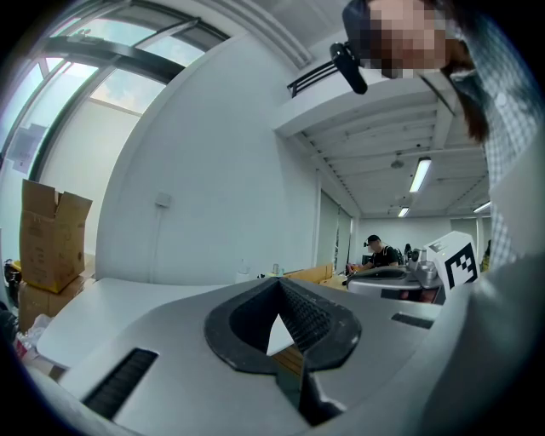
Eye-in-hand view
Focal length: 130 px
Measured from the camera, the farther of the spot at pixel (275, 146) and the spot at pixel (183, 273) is the spot at pixel (275, 146).
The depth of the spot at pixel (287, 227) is 59.6 in.
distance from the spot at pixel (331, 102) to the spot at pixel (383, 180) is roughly 96.5 in
